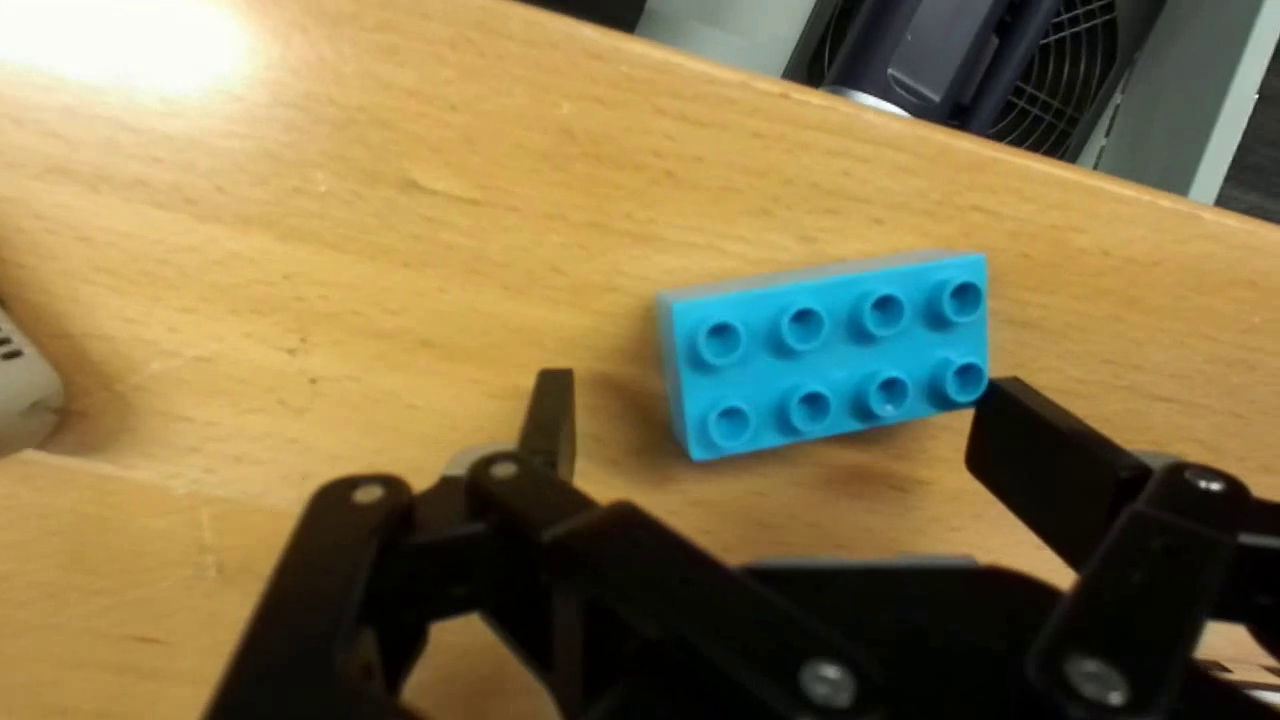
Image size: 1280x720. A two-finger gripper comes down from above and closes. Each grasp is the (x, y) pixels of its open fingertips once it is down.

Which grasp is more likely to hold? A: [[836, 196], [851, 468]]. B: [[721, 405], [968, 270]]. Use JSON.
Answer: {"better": "A", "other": "finger_hits_object"}

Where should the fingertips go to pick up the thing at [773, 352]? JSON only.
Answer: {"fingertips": [[803, 217], [824, 460]]}

